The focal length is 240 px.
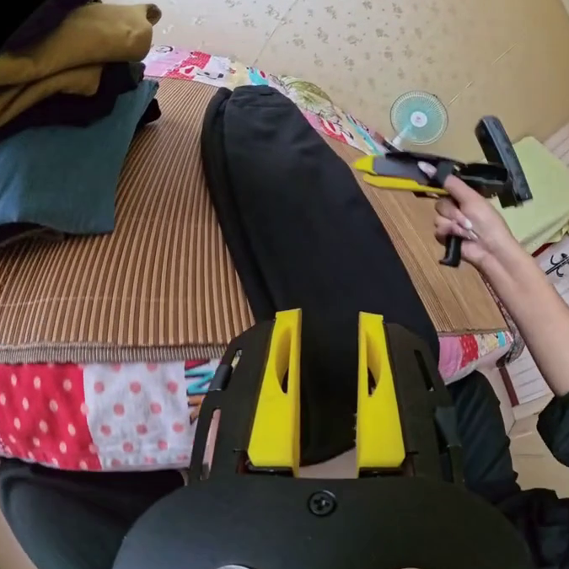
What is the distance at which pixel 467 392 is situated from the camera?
0.468m

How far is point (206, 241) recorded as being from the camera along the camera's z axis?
0.300 meters

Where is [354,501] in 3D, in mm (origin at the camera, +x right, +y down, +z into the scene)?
(14, 49, 38)

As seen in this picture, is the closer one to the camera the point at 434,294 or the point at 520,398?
the point at 434,294

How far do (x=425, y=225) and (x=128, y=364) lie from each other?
982 millimetres

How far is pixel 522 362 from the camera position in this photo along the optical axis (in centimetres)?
185.2

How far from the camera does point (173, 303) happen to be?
23.2 cm

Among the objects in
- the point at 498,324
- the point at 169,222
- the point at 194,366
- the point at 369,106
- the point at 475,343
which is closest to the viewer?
the point at 194,366

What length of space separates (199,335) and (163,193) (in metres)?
0.223

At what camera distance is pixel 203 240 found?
299 mm

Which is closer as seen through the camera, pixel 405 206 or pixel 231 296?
pixel 231 296

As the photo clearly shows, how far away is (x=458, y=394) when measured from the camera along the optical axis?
0.473 metres

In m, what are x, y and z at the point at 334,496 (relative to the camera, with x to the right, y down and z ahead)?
(0.009, 0.049, 0.040)

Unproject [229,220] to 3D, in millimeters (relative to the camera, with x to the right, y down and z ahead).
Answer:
(-69, -80, 294)

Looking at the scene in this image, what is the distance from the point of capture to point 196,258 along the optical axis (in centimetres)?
27.9

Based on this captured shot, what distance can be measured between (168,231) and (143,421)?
0.698ft

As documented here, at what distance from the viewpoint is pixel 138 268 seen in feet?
0.777

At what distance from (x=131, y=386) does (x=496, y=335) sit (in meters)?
1.021

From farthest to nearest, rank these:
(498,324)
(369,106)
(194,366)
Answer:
(369,106), (498,324), (194,366)

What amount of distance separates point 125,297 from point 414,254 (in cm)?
64.7

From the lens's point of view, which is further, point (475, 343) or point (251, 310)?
point (475, 343)

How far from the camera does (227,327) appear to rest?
24.3 cm

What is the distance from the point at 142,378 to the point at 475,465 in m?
0.621
